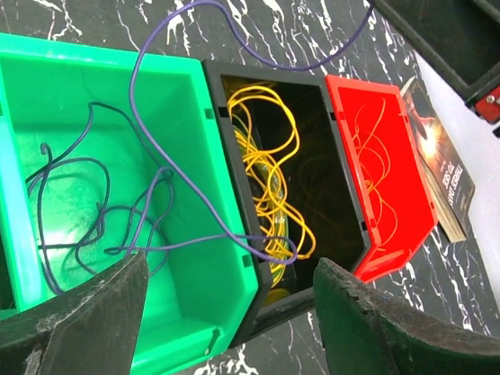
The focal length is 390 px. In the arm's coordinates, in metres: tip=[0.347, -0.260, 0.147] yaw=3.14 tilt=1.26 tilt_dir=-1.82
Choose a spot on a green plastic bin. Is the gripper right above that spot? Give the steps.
Green plastic bin: pixel (40, 76)
Where the gripper would land: (106, 295)
Offset right in the picture ≈ -0.067 m
Offset up in the picture ≈ 0.094 m
Picture right, in the arm's axes = (cos(yaw), sin(yaw)) = (cos(3.14), sin(3.14)) = (-1.000, 0.002)
Picture up, in the arm's axes = (-sin(yaw), cos(yaw)) = (-0.002, -1.000)
Move = offset right × picture right + offset up × picture up = -0.067 × (-1.000, 0.002) + 0.094 × (-0.002, -1.000) = (0.067, -0.094) m
New position = tip + move = (0.347, -0.260) + (0.067, -0.094) = (0.414, -0.354) m
Length of the move = √(0.067² + (-0.094)²) = 0.115 m
Lined up (within 0.02 m)? 0.115 ≥ 0.02, so no
